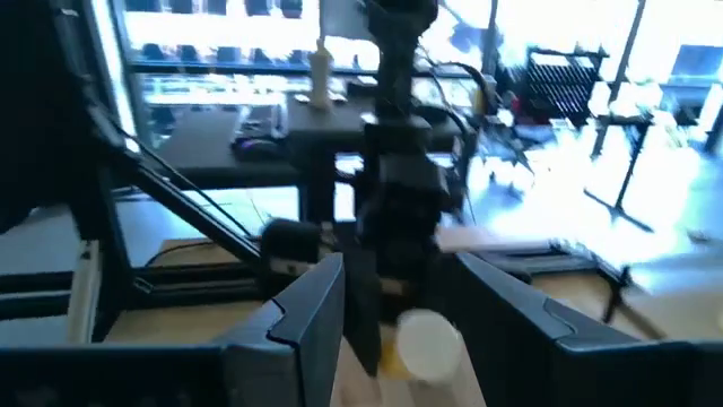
1. What is the distance between the camera and the point at (455, 46)?
Somewhere near 3.32 m.
2. Need the farther of the point at (429, 300) and the point at (286, 78) from the camera.
My answer is the point at (286, 78).
3. Next: the point at (645, 201) or the point at (618, 94), which is closer to the camera?
Closer: the point at (645, 201)
4. Given the point at (165, 375) and the point at (529, 164), return the one farther from the camera.
Farther: the point at (529, 164)
